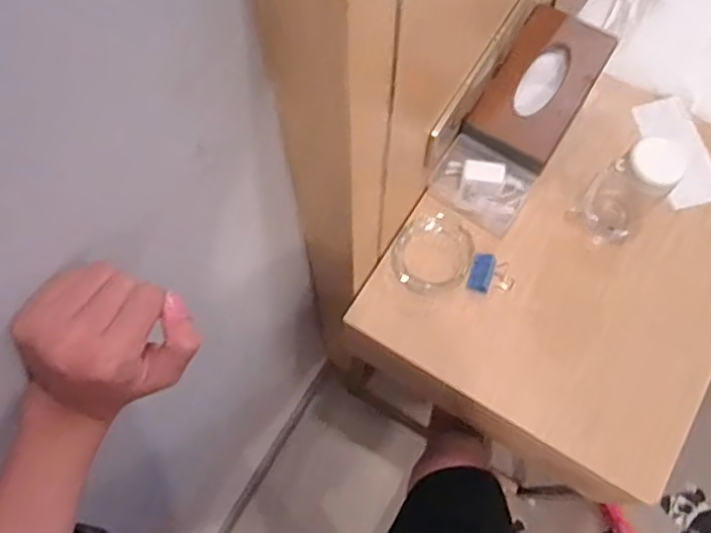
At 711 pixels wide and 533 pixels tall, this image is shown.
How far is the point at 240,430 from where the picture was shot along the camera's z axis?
98.5 centimetres

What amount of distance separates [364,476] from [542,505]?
0.390m

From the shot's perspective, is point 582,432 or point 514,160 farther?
point 514,160

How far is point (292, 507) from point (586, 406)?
77.2 cm

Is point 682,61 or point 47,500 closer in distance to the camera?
point 47,500

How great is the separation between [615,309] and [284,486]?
2.730 feet

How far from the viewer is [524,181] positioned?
2.878 feet

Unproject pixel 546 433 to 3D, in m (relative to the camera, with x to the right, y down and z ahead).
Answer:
(0.234, 0.204, 0.769)

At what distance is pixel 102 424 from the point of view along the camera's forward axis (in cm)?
38.6

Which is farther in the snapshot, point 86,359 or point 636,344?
point 636,344

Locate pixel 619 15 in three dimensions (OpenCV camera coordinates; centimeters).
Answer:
(42.1, -40.0, 100.2)

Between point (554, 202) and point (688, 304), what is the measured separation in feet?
0.717

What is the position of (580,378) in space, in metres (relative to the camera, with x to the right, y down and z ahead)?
(0.284, 0.141, 0.794)

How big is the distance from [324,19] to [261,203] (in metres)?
0.231

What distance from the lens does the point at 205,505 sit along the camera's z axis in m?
1.032

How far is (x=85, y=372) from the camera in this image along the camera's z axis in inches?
12.95

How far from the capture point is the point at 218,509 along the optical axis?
44.90 inches

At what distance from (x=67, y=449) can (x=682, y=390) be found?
0.713m

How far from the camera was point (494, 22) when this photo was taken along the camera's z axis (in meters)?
0.751

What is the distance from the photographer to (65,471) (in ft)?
1.228

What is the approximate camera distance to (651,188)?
72.2cm

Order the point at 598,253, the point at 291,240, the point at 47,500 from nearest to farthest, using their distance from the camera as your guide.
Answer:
the point at 47,500 < the point at 291,240 < the point at 598,253

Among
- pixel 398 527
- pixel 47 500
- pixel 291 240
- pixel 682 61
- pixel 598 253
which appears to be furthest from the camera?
pixel 682 61
